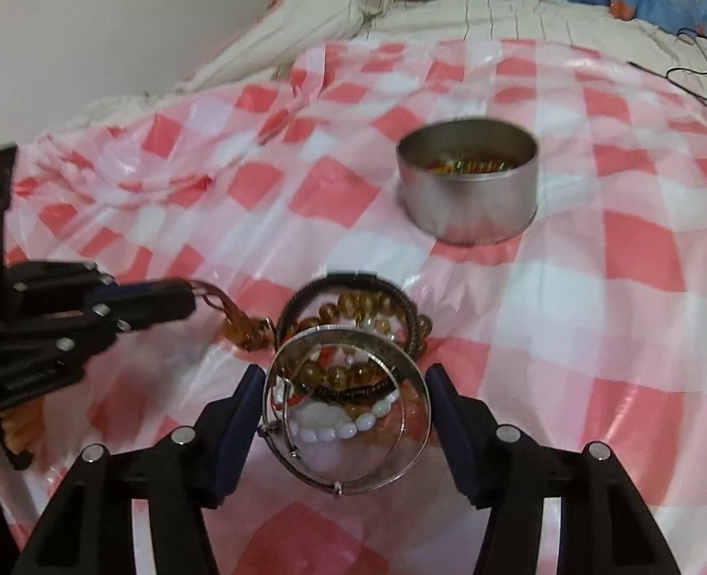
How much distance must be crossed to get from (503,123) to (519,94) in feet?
0.456

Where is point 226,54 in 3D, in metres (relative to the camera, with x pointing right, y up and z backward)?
(-0.262, 0.486, -0.516)

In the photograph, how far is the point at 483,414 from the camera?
8.7cm

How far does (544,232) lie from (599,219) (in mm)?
41

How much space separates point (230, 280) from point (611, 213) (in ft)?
0.855

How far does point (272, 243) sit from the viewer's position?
0.226m

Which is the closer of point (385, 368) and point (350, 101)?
point (385, 368)

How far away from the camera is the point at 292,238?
22.5 cm

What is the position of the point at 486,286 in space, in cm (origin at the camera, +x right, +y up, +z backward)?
(7.2, 0.0, -16.8)

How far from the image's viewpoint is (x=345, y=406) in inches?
5.99

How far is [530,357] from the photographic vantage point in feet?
0.447

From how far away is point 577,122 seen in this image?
0.755 feet

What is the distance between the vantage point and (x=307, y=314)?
0.620 feet

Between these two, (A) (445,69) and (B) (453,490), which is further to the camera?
(A) (445,69)

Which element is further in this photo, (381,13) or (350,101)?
(381,13)

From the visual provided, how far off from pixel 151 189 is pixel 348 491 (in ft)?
1.330

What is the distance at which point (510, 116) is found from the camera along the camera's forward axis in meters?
0.262
